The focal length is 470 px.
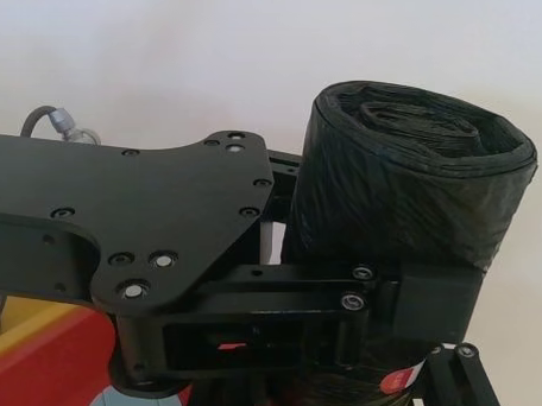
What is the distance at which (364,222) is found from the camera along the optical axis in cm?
9.9

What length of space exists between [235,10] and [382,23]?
0.083 m

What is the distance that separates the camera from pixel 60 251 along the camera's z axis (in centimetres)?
11.8

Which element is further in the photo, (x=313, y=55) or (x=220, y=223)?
(x=313, y=55)

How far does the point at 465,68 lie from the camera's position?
0.652 feet

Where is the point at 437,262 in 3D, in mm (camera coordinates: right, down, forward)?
(36, 13, 98)

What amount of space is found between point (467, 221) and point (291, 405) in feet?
0.213

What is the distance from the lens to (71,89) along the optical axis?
1.140 ft

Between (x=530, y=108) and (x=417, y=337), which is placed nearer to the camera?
(x=417, y=337)

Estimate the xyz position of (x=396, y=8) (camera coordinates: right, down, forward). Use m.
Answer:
(0.057, -0.088, 0.207)

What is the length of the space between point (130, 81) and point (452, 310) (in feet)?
0.901

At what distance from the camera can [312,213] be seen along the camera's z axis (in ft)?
0.364

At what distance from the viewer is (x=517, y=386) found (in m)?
0.232

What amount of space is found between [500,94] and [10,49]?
1.135ft

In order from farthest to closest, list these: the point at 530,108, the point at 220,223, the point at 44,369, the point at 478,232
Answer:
the point at 44,369 > the point at 530,108 > the point at 220,223 > the point at 478,232

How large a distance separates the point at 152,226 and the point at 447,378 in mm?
91

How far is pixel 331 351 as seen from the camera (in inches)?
3.93

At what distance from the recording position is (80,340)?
329 mm

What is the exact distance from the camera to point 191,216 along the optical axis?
4.72 inches

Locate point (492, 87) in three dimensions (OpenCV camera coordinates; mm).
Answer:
(96, -50, 194)

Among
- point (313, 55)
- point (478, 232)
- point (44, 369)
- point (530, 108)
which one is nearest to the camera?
point (478, 232)
